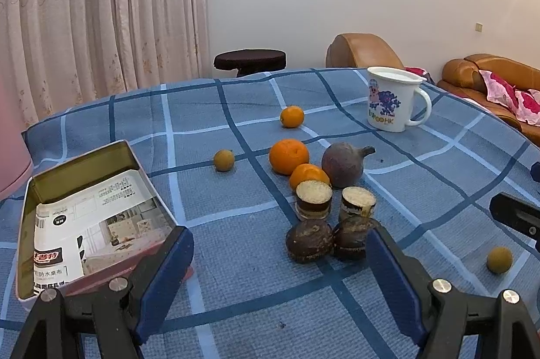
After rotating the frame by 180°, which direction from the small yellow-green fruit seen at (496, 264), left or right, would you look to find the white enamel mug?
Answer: Right.
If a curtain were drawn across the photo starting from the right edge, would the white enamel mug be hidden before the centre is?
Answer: Yes.
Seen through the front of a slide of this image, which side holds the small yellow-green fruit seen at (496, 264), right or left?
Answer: Right.
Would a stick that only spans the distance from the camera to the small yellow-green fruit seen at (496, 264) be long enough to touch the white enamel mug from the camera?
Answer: No.
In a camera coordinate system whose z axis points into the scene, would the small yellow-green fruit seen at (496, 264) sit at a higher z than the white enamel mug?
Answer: No.
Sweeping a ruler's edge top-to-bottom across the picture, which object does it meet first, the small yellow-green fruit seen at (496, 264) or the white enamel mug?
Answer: The white enamel mug.
